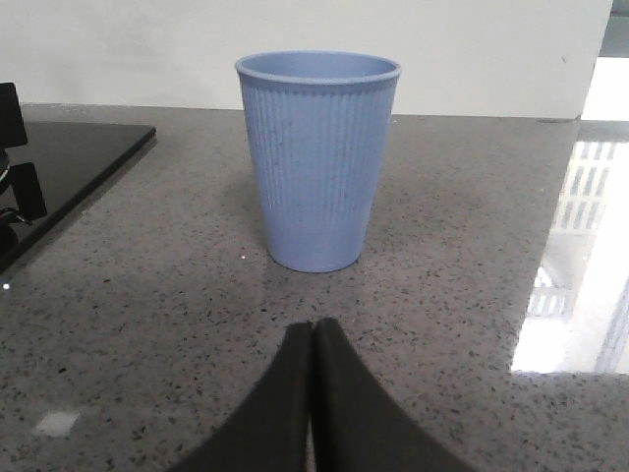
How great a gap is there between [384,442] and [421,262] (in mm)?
217

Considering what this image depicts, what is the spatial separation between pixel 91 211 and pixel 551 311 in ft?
0.927

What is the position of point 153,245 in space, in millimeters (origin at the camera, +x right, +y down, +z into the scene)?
(-97, 11, 283)

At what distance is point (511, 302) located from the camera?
0.801ft

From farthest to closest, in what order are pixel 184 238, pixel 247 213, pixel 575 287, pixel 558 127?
pixel 558 127 > pixel 247 213 > pixel 184 238 > pixel 575 287

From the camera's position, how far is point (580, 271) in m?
0.272

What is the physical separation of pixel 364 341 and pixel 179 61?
1.402 ft

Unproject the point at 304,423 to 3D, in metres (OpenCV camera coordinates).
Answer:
(-0.002, 0.029, 0.071)

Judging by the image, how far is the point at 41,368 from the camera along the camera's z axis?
0.196 meters

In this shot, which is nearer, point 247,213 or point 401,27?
point 247,213

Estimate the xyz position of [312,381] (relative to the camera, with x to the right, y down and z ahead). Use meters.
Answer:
(-0.001, 0.029, 0.089)

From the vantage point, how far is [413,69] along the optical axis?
0.525 metres

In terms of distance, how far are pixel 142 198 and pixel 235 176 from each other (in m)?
0.074

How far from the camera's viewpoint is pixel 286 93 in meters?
0.206

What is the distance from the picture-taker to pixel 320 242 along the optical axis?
0.248 metres

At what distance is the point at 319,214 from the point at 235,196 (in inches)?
5.04

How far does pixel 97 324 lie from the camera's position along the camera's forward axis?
0.220 metres

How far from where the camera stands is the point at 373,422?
67mm

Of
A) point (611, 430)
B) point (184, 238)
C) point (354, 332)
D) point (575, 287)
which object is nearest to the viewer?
point (611, 430)

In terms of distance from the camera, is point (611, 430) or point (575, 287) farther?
point (575, 287)

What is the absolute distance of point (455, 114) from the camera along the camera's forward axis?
0.543 m

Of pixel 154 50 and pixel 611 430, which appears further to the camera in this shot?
pixel 154 50

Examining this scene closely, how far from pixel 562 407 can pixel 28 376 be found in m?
0.209
